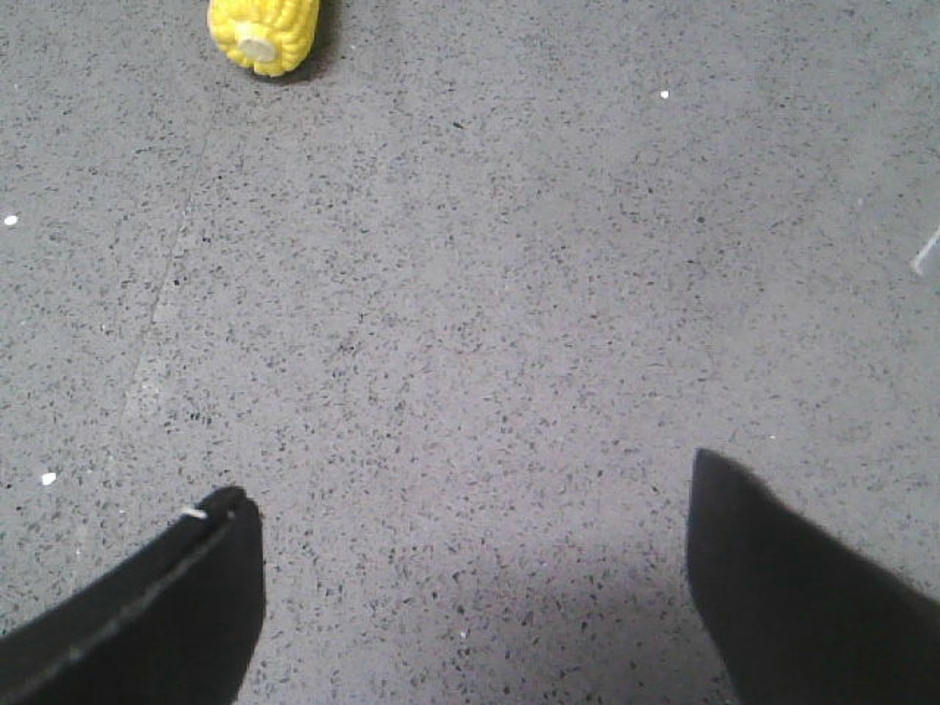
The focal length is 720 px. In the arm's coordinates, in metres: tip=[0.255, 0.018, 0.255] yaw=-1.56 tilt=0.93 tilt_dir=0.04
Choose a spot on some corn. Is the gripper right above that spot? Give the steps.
Corn: at (266, 35)
Where the gripper would land: (500, 671)
Gap right in the image ≈ -0.102 m
Gap up in the image ≈ 0.275 m
Image right, in the arm's axes = (cos(yaw), sin(yaw)) = (cos(-1.56), sin(-1.56)) = (0.011, -1.000)
Image up, in the arm's axes = (-sin(yaw), cos(yaw)) = (1.000, 0.011)
Move = gap right · image right + gap up · image up = -0.102 · (0.011, -1.000) + 0.275 · (1.000, 0.011) = (0.274, 0.105) m
New position = tip + move = (0.255, 0.018) + (0.274, 0.105) = (0.529, 0.123) m
Length of the move = √(0.274² + 0.105²) = 0.293 m
Lined up (within 0.02 m)? 0.293 ≥ 0.02, so no
